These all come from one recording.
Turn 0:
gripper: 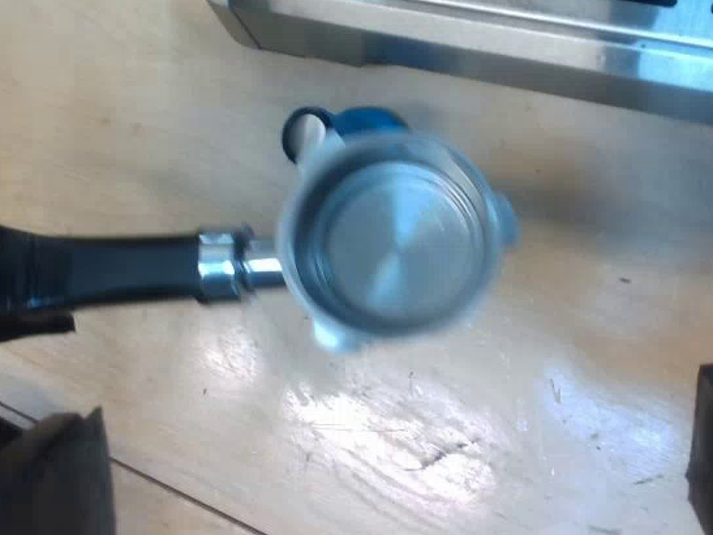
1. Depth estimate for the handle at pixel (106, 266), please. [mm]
approximately 266 mm
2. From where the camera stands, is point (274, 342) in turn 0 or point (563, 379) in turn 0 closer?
point (563, 379) in turn 0
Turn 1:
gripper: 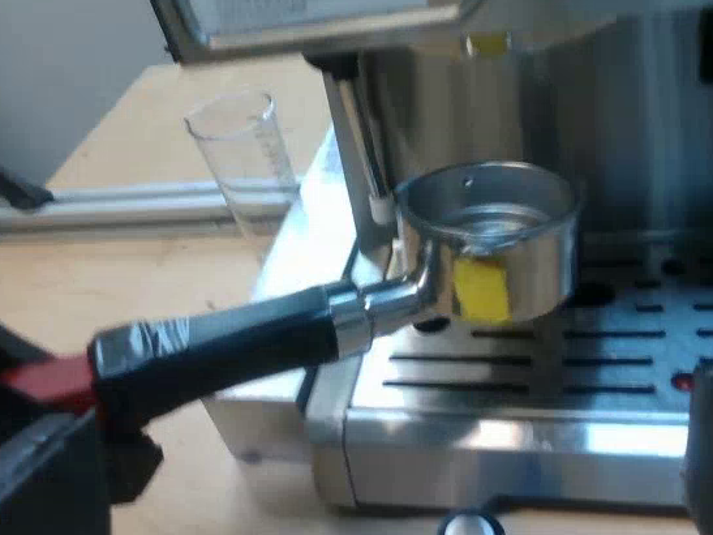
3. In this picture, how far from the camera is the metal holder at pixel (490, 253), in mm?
approximately 242 mm
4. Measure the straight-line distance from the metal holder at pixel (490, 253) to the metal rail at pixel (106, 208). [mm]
approximately 425 mm
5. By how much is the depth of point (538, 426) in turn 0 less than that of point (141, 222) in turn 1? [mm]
243 mm
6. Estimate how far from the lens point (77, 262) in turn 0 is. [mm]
approximately 267 mm
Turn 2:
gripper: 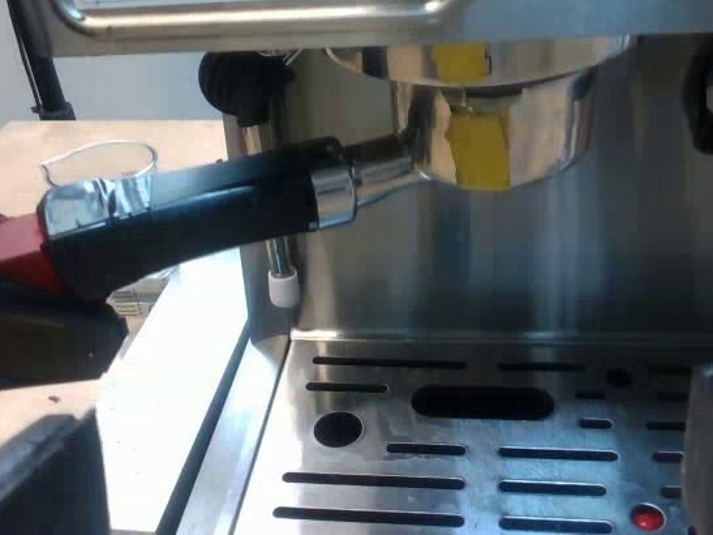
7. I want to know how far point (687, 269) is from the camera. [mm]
approximately 319 mm
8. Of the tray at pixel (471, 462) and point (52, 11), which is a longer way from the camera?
the tray at pixel (471, 462)
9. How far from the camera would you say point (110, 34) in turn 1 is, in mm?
approximately 1378 mm
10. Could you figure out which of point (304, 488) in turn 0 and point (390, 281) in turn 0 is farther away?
point (304, 488) in turn 0
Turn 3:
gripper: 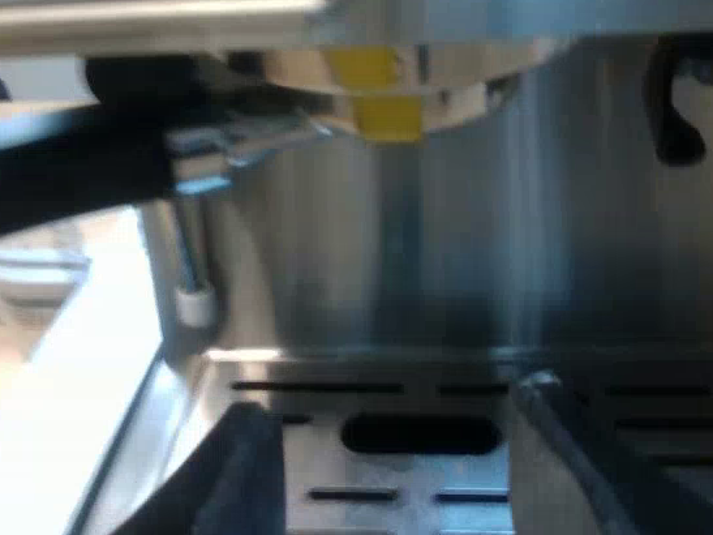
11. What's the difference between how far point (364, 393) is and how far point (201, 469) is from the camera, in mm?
approximately 203 mm
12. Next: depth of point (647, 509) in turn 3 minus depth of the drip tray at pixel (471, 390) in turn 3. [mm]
approximately -216 mm
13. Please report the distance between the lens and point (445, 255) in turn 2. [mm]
approximately 329 mm
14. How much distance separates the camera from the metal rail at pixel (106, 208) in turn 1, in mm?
approximately 599 mm
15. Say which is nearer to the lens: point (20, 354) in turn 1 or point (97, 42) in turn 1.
point (20, 354) in turn 1
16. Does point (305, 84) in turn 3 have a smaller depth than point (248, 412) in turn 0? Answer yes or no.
yes
